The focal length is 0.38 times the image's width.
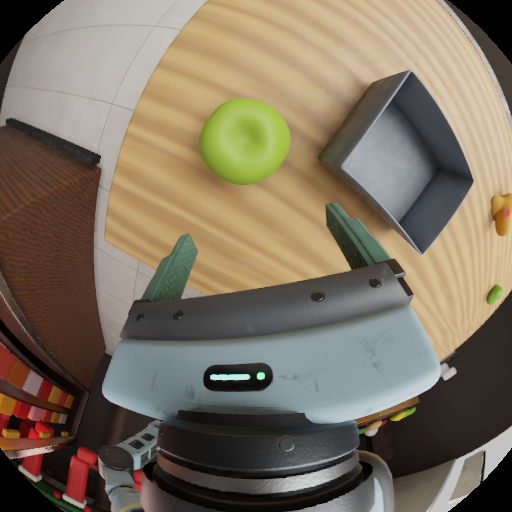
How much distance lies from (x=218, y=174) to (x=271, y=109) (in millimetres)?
106

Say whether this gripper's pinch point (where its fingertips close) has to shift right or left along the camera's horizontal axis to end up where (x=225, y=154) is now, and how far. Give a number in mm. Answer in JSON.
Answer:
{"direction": "left", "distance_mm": 36}

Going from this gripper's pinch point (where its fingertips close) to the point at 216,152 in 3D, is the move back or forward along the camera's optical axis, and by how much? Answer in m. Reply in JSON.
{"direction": "forward", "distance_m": 0.046}

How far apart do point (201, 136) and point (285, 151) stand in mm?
107

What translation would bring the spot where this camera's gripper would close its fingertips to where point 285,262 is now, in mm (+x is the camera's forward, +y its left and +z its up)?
(221, -56, -35)

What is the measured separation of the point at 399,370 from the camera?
0.104ft

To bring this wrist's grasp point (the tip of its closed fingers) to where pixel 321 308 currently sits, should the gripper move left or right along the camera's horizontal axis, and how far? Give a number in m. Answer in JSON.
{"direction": "right", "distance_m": 0.019}

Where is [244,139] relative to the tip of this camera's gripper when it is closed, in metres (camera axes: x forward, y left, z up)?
(0.051, 0.015, 0.118)

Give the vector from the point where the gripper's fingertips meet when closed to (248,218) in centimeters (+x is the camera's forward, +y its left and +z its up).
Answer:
(17.1, 1.4, 4.2)

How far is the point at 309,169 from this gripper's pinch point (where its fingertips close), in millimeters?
185

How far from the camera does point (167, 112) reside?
0.22 meters

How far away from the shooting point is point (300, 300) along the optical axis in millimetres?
59

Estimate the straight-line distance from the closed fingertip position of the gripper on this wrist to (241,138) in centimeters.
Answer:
12.9

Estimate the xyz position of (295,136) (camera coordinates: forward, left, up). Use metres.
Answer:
(0.244, -0.059, 0.177)

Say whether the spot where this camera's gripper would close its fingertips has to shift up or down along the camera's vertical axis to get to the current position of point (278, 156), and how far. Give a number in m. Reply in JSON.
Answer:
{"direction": "up", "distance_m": 0.099}

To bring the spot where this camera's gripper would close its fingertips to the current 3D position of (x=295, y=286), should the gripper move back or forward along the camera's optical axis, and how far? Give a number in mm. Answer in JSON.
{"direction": "back", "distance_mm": 87}

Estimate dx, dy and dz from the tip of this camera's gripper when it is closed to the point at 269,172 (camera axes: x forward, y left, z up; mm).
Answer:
(73, -16, 82)

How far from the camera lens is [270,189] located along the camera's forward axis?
0.29m

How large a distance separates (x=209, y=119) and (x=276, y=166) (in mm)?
102

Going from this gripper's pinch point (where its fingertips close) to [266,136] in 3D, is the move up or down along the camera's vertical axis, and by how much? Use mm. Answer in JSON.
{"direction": "up", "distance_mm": 115}
